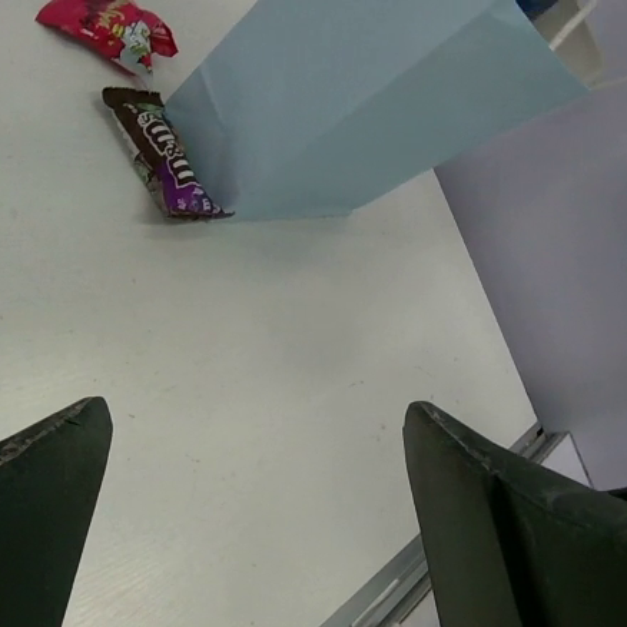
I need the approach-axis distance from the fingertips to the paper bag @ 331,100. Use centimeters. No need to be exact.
28
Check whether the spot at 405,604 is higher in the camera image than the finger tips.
no
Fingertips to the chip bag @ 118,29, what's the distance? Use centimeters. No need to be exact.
40
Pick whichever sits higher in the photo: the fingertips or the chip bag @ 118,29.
the chip bag @ 118,29
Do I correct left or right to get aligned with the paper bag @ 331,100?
right
